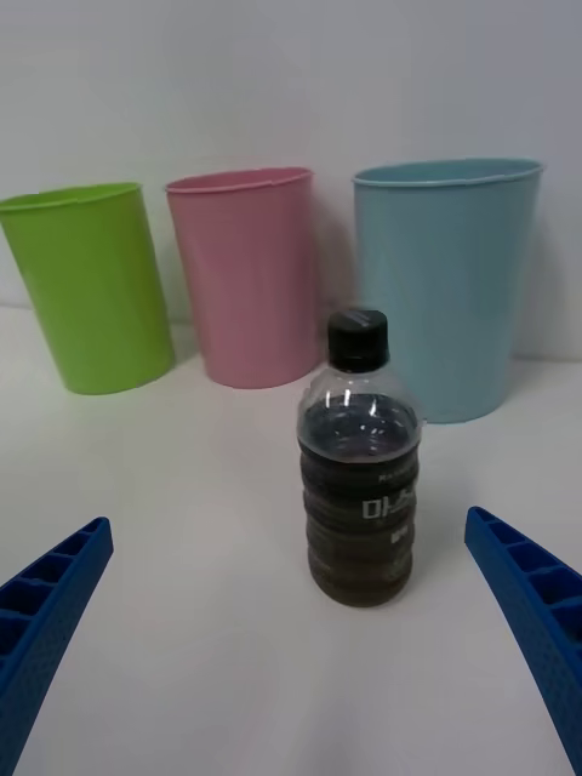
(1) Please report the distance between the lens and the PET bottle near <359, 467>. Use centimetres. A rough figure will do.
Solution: 24 cm
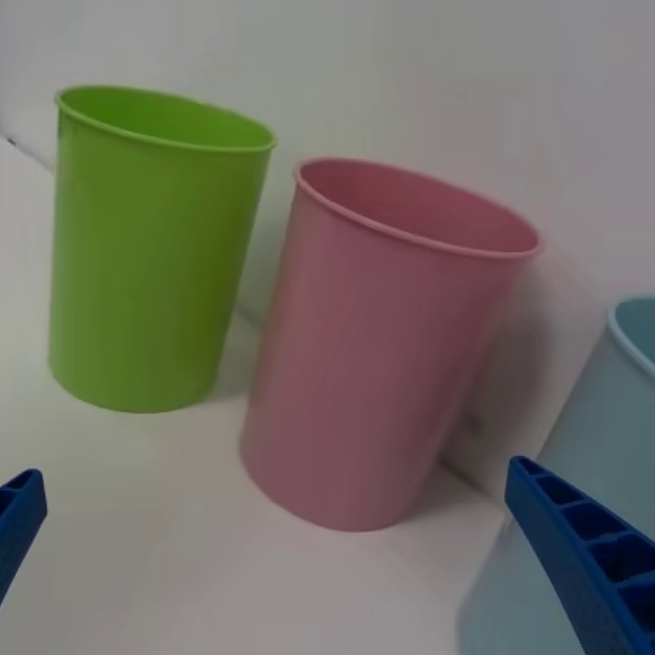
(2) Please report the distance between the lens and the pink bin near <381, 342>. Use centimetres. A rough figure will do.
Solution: 36 cm
